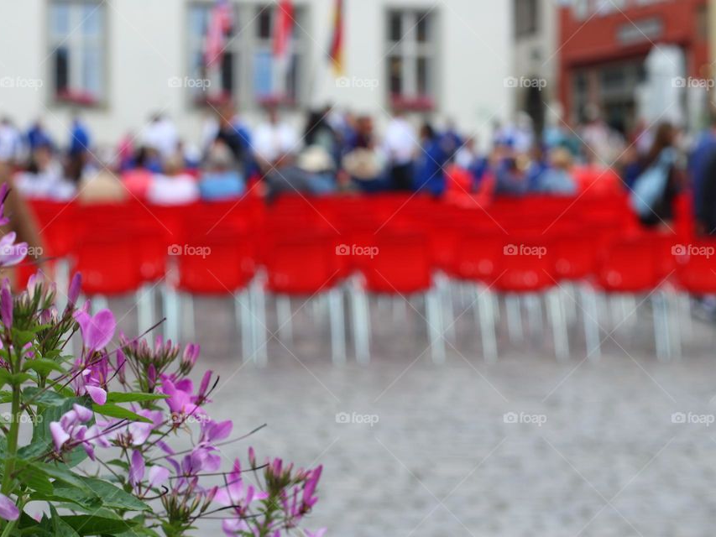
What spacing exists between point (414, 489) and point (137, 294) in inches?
213

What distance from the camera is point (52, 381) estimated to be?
1310 mm

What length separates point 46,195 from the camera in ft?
55.7

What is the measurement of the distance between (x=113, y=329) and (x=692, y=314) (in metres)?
11.1

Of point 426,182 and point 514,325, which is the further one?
point 426,182

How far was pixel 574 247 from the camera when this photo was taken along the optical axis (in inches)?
374

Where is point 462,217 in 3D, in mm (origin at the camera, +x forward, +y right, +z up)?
(10951, 891, 435)

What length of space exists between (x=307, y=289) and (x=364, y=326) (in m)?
0.74

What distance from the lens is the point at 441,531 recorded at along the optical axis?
470cm

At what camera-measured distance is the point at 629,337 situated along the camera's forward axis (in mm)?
10492

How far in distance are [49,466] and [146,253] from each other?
7.80m

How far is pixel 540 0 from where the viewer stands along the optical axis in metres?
45.1

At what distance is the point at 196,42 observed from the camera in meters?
28.4

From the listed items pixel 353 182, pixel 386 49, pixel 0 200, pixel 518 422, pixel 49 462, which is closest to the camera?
pixel 49 462

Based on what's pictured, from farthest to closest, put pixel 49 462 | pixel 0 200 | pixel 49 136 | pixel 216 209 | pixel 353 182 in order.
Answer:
pixel 49 136 → pixel 353 182 → pixel 216 209 → pixel 0 200 → pixel 49 462

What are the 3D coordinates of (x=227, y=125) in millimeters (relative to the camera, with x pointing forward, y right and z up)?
(18445, -1893, 2069)

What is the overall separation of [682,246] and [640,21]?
108 ft

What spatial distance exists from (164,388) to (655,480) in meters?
4.43

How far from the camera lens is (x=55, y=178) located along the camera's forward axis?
17820mm

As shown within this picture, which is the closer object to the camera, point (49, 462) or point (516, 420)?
point (49, 462)

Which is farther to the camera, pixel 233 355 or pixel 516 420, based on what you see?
pixel 233 355

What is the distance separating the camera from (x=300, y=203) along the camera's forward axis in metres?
12.1

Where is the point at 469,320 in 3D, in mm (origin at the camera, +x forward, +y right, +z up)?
(11280, 984, -455)
